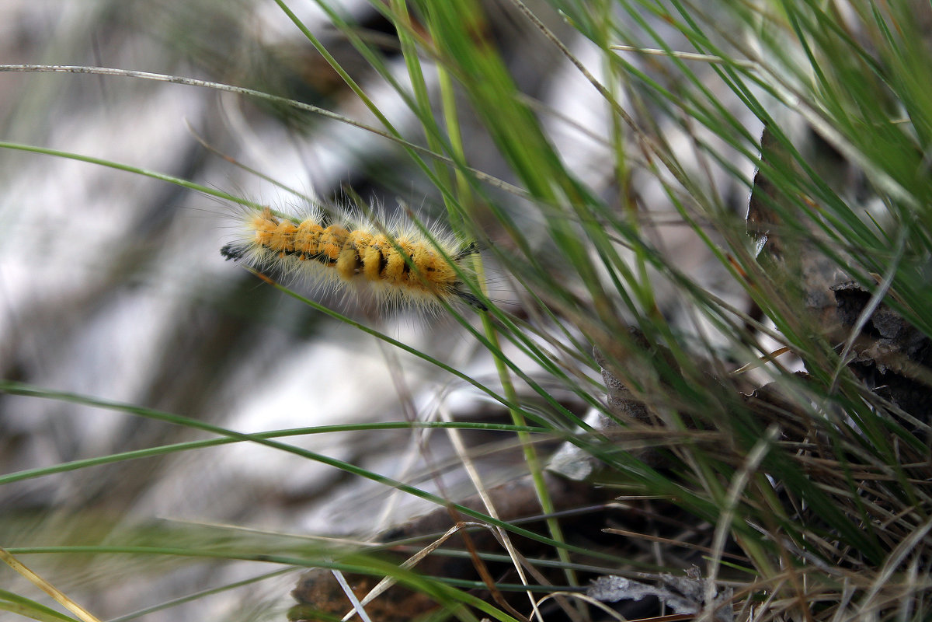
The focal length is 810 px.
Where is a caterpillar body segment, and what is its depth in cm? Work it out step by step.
Pixel: (359, 258)
Opposite edges: (223, 247), (484, 305)
Apparent size = √((484 − 223)² + (305 − 247)²) = 267 px
Physical size ≈ 3.1 cm
Depth = focal length × physical size / apparent size = 810 × 3.1 / 267 = 9.4 cm
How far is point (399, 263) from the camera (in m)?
0.090
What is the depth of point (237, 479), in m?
0.127
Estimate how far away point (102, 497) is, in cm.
12.7
